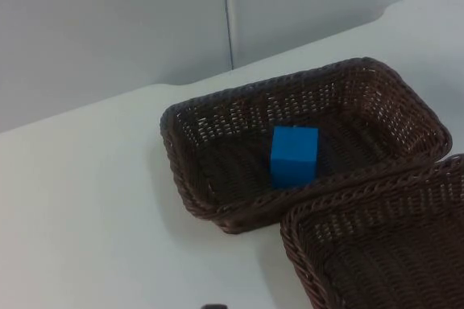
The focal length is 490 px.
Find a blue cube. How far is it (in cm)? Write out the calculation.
Position in the image: (295, 144)
Edge pixels: (270, 156), (316, 158)
Span in the image = sqrt((316 - 270)^2 + (158 - 156)^2) = 46 px
Physical span: about 4.9 cm
Depth = focal length * physical span / span in the image = 490 * 4.9 / 46 = 52.2 cm
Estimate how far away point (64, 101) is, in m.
0.708
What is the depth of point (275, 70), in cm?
74.6
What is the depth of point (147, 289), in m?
0.511
